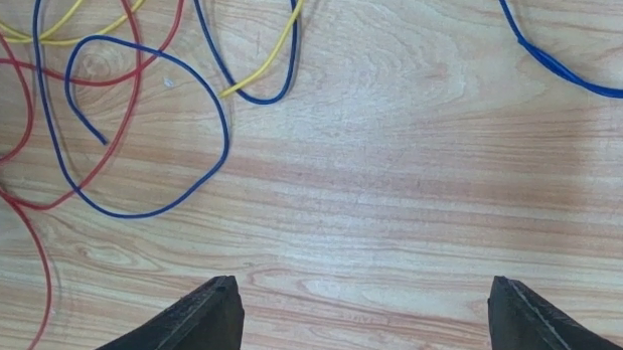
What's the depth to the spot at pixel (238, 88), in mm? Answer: 284 mm.
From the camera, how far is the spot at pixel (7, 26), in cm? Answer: 32.1 cm.
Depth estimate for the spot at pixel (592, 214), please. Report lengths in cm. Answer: 24.0 cm.
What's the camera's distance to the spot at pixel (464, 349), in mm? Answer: 267 mm.
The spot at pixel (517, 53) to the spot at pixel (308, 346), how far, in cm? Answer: 15.7 cm.
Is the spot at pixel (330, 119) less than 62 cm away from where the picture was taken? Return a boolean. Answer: True
